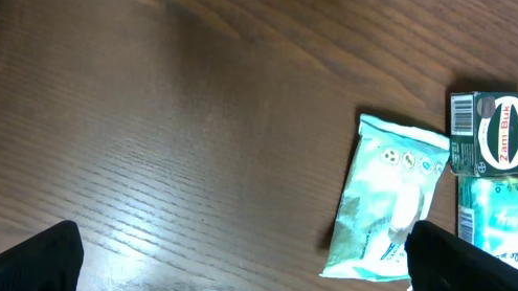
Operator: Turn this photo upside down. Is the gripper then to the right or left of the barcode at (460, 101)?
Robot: right
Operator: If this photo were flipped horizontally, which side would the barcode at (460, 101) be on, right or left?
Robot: left
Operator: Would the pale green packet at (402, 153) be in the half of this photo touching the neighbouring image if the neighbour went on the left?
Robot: no
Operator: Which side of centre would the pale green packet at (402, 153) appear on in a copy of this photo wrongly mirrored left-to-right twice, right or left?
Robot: right
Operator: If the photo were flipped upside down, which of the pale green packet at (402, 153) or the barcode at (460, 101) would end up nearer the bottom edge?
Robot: the barcode
